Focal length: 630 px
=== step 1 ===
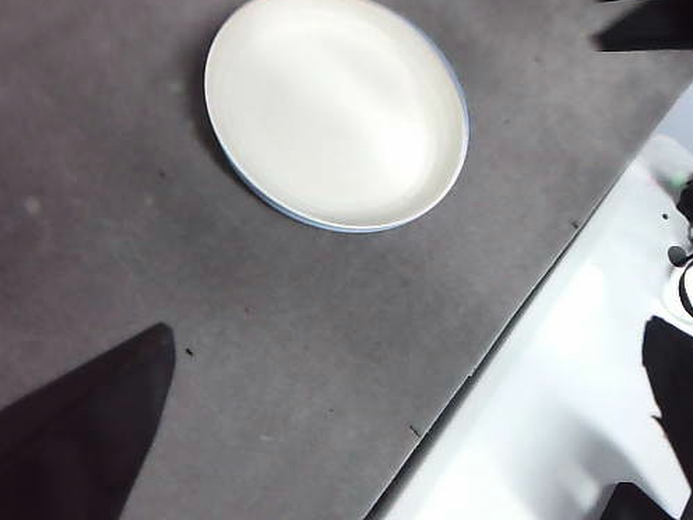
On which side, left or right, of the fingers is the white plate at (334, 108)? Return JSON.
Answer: {"value": "left"}
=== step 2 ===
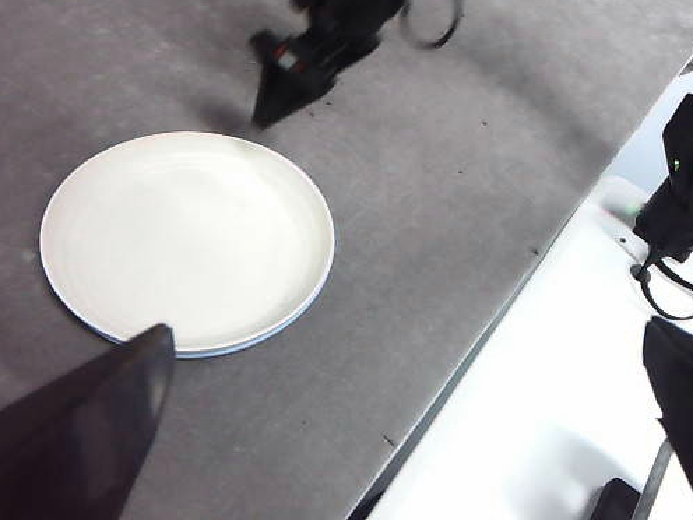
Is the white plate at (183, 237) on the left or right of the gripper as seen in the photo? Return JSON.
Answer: {"value": "left"}
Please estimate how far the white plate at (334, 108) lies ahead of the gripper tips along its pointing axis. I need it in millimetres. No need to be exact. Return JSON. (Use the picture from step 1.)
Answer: {"value_mm": 385}
